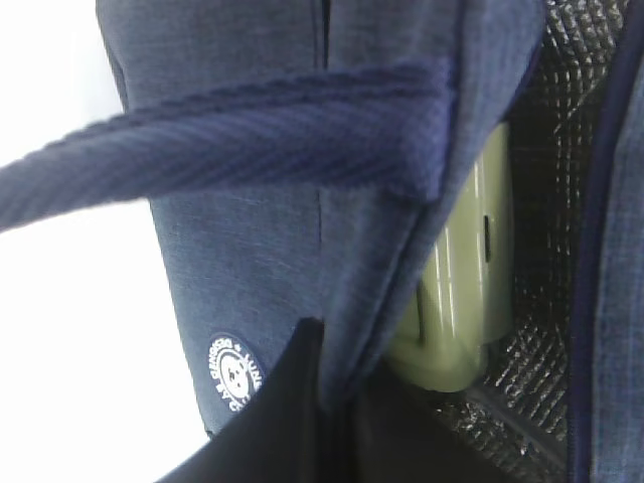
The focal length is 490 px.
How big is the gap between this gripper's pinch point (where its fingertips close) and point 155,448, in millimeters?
192

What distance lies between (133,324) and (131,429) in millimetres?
57

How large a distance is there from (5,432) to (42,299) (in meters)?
0.066

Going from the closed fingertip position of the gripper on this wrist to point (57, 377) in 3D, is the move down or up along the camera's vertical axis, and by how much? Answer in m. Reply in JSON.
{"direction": "down", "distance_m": 0.038}

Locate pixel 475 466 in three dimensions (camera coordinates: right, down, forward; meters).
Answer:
(0.020, 0.031, 0.064)

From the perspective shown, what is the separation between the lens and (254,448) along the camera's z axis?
0.069 metres

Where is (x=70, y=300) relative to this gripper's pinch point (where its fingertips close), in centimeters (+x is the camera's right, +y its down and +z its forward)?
(-12.2, 0.0, 11.6)

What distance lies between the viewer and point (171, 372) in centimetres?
26.2

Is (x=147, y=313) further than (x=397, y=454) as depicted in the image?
Yes

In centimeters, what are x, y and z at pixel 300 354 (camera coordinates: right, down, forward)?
(-0.4, 2.5, 9.6)

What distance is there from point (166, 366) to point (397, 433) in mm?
214

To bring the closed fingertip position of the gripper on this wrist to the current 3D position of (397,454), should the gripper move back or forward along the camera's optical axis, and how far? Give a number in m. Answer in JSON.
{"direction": "back", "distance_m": 0.053}

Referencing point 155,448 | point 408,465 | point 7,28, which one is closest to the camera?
point 408,465

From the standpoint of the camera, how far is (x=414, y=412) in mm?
78

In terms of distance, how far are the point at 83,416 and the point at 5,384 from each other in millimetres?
39

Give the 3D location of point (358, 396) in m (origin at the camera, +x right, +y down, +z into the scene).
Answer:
(0.006, 0.028, 0.081)

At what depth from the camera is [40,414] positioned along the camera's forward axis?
240 mm

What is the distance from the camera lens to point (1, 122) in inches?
8.38

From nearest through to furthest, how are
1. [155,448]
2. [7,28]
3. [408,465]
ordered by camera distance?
1. [408,465]
2. [7,28]
3. [155,448]

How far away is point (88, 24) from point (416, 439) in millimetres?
223

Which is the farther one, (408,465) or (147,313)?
(147,313)

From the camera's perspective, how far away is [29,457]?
0.791 feet

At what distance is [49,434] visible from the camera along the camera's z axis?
0.243 metres

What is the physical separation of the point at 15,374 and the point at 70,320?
34 millimetres

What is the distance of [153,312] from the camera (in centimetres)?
25.3

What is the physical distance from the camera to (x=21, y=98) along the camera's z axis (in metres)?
0.214
